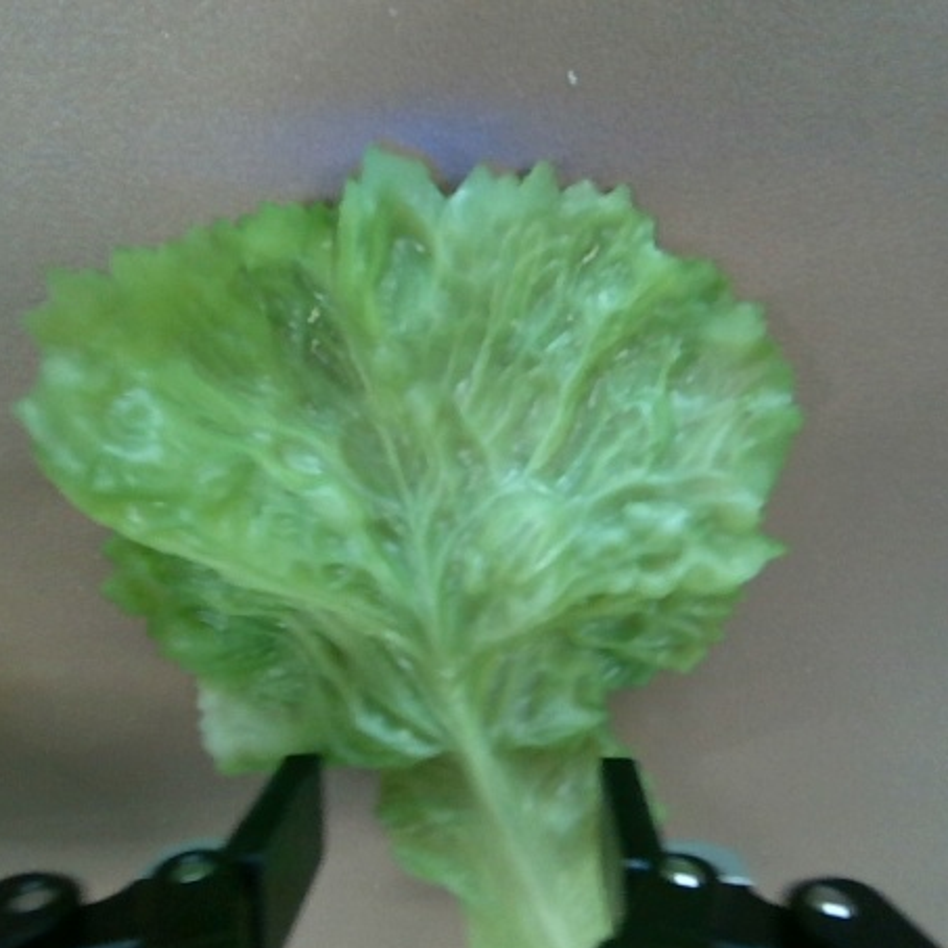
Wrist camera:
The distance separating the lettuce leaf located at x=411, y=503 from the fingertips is 3 inches.
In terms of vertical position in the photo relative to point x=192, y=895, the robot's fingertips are further up.
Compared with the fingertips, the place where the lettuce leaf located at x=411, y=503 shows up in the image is higher.
